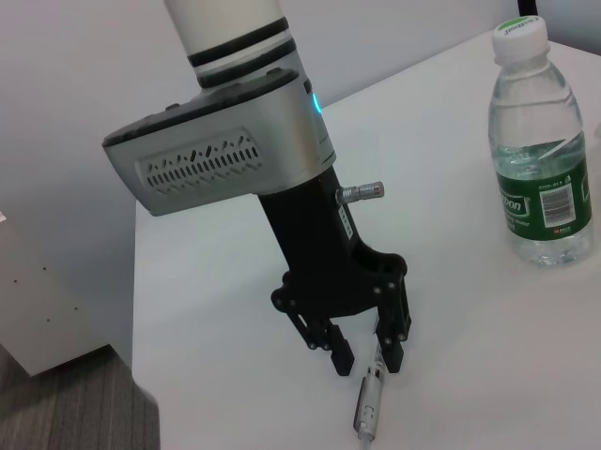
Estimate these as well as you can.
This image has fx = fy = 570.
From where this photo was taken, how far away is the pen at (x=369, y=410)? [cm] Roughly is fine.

37 cm

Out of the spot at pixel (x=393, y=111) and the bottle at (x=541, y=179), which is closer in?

the bottle at (x=541, y=179)

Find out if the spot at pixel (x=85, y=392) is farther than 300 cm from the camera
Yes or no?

no

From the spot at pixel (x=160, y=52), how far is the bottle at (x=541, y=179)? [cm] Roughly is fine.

54 cm

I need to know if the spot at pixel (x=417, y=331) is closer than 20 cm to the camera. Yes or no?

no

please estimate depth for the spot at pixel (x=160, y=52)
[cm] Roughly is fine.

75 cm

